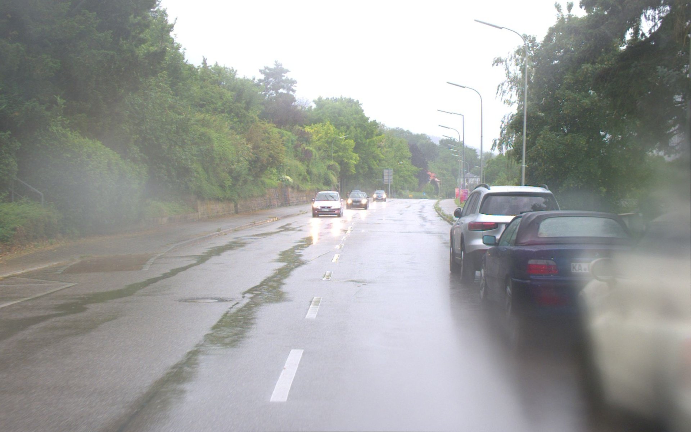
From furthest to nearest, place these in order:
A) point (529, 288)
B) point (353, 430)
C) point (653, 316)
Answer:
point (529, 288) > point (353, 430) > point (653, 316)

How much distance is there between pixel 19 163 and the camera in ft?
113

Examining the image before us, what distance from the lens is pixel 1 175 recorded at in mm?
34156

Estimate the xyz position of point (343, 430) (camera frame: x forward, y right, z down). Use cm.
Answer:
(793, 0, 140)

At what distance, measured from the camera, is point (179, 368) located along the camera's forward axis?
34.8 ft

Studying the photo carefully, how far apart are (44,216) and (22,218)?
1.30m

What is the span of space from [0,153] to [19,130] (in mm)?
2386

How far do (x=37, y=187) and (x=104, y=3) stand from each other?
6.88 m

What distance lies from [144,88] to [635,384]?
32990mm

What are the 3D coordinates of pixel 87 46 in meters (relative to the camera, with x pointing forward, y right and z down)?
(36.48, -7.56, -4.85)

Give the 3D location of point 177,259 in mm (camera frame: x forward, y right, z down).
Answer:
(27956, -3757, 1065)

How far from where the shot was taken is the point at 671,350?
268 inches

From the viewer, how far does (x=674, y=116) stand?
29681 mm

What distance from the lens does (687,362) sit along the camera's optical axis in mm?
6725

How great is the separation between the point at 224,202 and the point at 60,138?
27814 millimetres

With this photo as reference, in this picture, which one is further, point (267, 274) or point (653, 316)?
point (267, 274)

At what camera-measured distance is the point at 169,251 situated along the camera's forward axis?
31.5 m

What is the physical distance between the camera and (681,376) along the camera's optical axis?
264 inches

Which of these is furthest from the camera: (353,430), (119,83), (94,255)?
(119,83)

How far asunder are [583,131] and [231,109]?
825 inches

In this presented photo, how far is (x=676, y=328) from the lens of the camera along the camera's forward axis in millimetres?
6900

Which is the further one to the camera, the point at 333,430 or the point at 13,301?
the point at 13,301

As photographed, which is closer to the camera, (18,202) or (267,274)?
(267,274)
